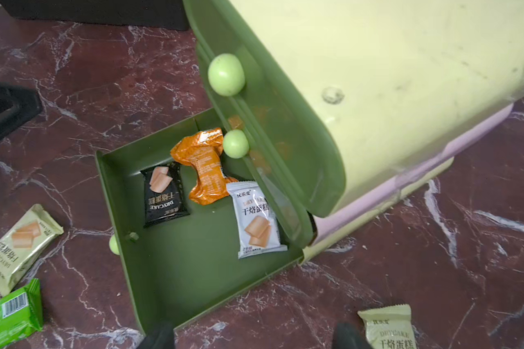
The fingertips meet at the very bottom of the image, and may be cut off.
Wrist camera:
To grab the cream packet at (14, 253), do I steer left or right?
left
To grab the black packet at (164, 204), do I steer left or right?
left
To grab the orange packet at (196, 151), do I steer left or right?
left
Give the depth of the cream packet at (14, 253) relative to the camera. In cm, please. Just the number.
30.7
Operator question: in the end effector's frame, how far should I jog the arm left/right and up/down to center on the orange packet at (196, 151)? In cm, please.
left by 7.1 and down by 3.6
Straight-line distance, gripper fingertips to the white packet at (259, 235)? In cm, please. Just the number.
20.8
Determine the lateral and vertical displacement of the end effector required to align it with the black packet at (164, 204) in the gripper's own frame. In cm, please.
left by 10.5 and down by 8.1
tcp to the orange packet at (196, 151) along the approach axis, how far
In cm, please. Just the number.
25.9
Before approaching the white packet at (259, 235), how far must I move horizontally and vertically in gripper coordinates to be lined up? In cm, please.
right by 0.6 and down by 9.9
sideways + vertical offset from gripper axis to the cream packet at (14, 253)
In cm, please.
left by 26.7 and down by 11.8
